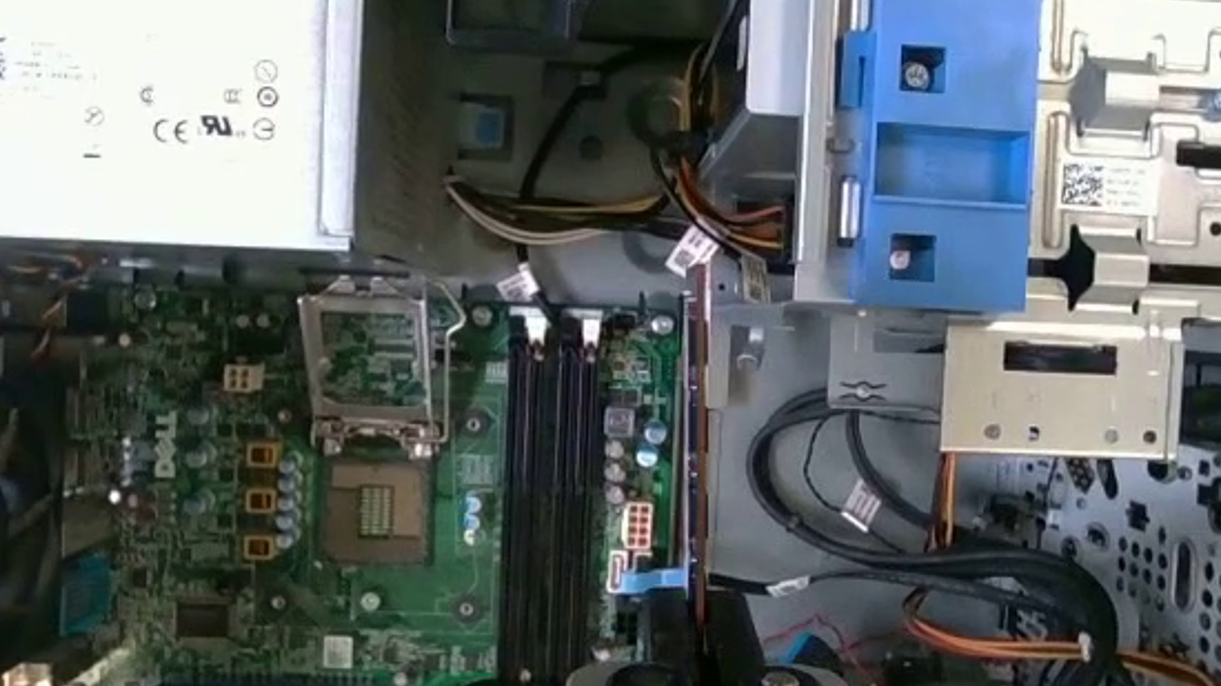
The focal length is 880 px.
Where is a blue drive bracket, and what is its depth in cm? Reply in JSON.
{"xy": [942, 67], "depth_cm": 20.3}
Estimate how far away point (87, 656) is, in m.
0.344
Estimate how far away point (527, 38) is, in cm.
20.9
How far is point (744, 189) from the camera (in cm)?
32.6
